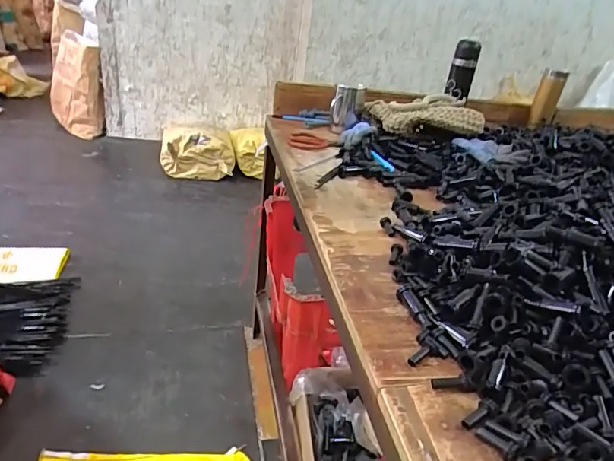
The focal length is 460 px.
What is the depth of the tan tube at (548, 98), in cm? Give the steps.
Edges: (556, 70), (534, 127)
True size: about 17.4 cm
Size in pixels = sqrt((556 - 534)^2 + (127 - 70)^2) = 61 px
Distance from the camera = focal length * true size / size in pixels = 460 * 17.4 / 61 = 131.2 cm
